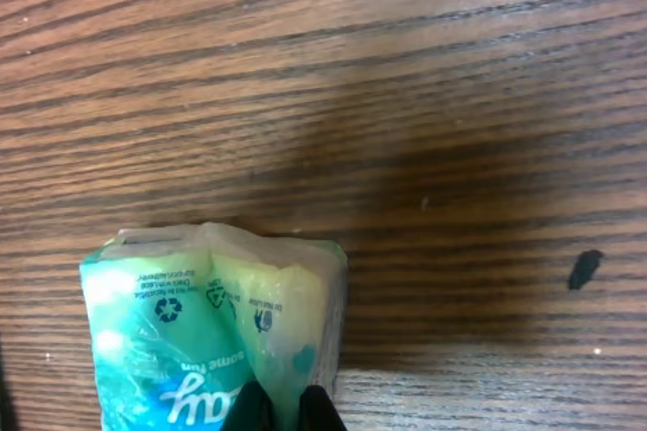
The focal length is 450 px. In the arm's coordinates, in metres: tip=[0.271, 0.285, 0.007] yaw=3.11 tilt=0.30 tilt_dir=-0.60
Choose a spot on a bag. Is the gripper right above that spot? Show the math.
Bag: pixel (215, 300)
Spot straight below the gripper: (296, 407)
Error right in the picture ≈ -0.016 m
Error up in the picture ≈ 0.024 m
Picture right, in the arm's axes = (cos(yaw), sin(yaw)) = (cos(3.11), sin(3.11)) = (-1.000, 0.032)
Picture up, in the arm's axes = (-sin(yaw), cos(yaw)) = (-0.032, -1.000)
Move = error right × picture right + error up × picture up = -0.016 × (-1.000, 0.032) + 0.024 × (-0.032, -1.000) = (0.015, -0.025) m
Goal = tip + move = (0.271, 0.285) + (0.015, -0.025) = (0.286, 0.260) m
Distance to move = √(0.015² + (-0.025)²) = 0.029 m
Lined up (within 0.02 m)? 0.029 ≥ 0.02, so no
